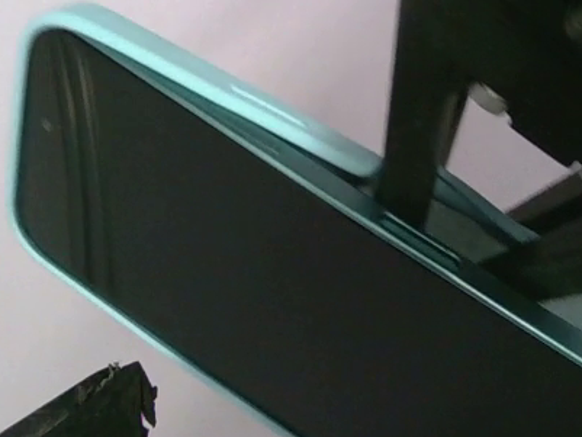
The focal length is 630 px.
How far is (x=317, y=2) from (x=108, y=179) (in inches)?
12.64

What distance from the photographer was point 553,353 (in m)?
0.11

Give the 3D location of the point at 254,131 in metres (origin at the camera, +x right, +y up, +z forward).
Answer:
(-0.007, 0.017, 0.124)

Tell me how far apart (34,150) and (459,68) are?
10.8 centimetres

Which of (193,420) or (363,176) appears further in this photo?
(193,420)

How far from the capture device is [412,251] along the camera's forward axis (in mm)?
115

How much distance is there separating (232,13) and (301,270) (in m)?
0.32

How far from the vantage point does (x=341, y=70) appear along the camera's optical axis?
453mm

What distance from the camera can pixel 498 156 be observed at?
0.54m

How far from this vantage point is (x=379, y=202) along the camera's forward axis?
12.0 centimetres

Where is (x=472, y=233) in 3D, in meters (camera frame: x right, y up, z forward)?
(0.036, -0.003, 0.121)

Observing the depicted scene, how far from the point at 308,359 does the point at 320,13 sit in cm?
33.8

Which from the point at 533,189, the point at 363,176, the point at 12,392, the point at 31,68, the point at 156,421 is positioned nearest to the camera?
the point at 363,176

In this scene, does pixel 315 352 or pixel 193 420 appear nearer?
pixel 315 352

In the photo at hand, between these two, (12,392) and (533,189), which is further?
(533,189)

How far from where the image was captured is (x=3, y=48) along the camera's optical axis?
0.36 m

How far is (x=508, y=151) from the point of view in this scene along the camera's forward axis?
53.8 cm

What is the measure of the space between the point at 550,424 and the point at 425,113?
0.217 ft

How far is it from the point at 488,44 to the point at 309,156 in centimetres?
4.8

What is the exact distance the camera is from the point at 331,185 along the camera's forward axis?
0.12 meters

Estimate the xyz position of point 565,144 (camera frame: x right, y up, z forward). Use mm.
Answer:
(40, 11, 86)

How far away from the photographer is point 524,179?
1.823ft

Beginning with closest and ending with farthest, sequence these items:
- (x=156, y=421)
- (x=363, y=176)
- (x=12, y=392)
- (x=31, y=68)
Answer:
1. (x=363, y=176)
2. (x=31, y=68)
3. (x=12, y=392)
4. (x=156, y=421)
